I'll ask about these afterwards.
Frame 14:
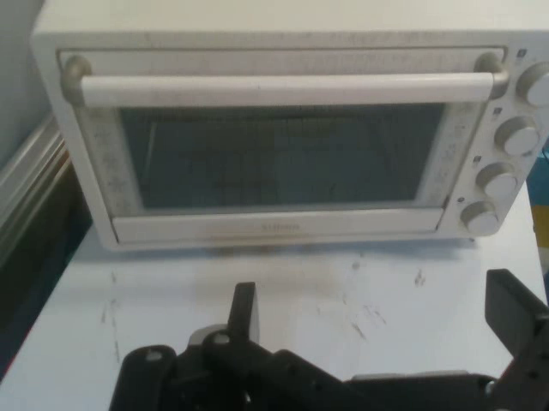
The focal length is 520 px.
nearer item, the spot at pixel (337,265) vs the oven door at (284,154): The oven door at (284,154).
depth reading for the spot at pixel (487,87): 44.2 cm.
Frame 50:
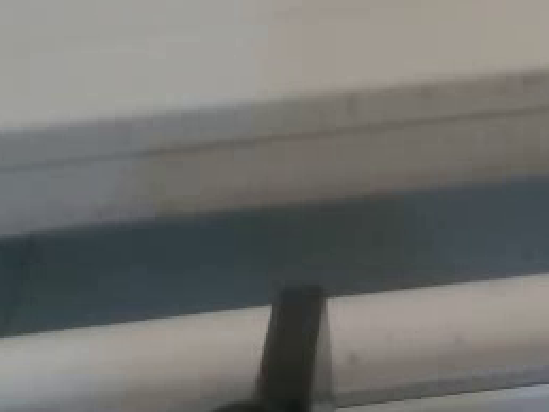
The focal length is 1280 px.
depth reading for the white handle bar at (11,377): 27.6 cm.
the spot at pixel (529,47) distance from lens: 27.3 cm.
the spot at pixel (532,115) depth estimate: 28.5 cm.
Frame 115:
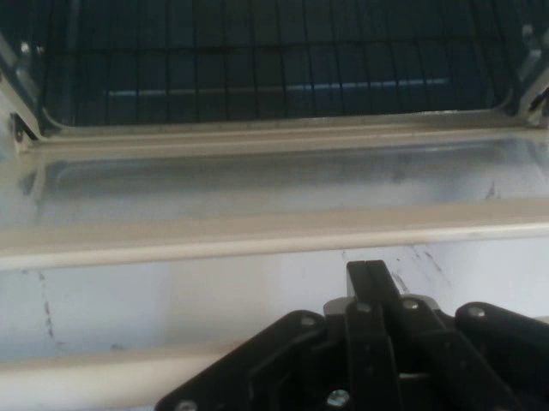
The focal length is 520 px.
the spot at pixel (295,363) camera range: 12.3 cm.
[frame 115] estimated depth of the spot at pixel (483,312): 13.5 cm.
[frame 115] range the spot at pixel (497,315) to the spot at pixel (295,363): 5.4 cm.
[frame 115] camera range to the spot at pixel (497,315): 13.3 cm.
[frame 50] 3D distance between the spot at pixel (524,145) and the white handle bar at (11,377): 12.3 cm.
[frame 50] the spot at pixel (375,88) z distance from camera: 27.5 cm.
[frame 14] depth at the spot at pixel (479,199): 56.7 cm.
